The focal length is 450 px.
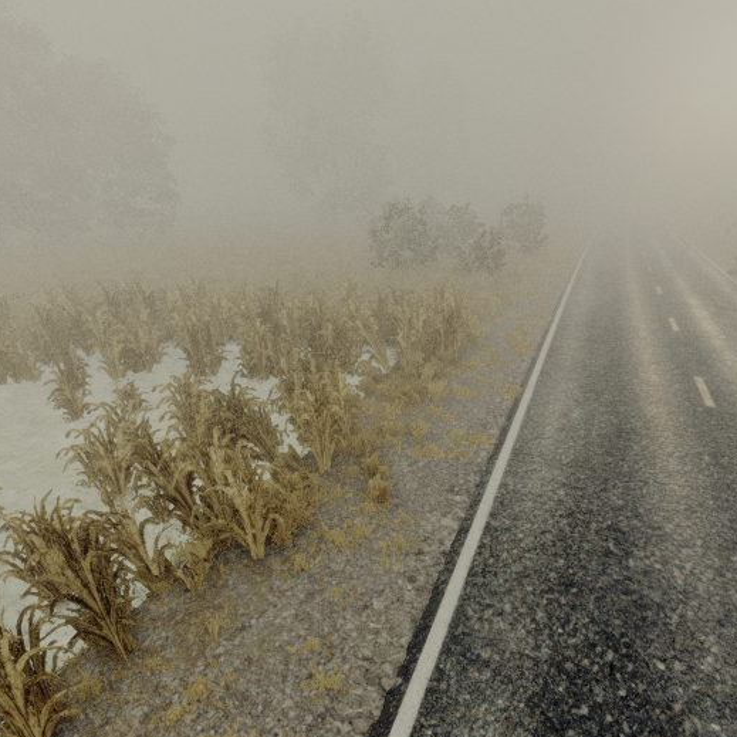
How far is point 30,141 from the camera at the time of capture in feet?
99.6

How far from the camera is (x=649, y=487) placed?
6.91 m

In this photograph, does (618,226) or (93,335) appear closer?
(93,335)

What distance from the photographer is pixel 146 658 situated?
478 centimetres

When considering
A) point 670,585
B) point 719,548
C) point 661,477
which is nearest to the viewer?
point 670,585

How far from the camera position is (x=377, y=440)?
28.7 ft

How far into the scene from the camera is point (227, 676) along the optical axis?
176 inches

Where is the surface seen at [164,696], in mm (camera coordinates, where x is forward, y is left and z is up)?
(4410, 2004, -3226)

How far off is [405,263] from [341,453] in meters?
20.7

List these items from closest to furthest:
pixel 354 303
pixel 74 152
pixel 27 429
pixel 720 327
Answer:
pixel 27 429 → pixel 354 303 → pixel 720 327 → pixel 74 152

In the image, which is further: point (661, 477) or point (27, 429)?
point (27, 429)

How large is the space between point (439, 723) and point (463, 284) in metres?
18.6

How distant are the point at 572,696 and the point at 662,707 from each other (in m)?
0.77

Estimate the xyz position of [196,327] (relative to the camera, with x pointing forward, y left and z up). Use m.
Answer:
(12.21, 4.54, 1.08)

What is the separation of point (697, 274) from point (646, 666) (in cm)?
2511

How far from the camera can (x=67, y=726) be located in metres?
4.19

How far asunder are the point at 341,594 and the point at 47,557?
3727 millimetres

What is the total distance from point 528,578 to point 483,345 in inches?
368

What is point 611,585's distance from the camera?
523 cm

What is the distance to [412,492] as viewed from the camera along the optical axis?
24.1 ft

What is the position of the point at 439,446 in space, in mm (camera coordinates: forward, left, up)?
(8611, -1367, -1499)

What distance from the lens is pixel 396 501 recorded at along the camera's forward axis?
7107 mm

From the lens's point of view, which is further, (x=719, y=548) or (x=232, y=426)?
(x=232, y=426)
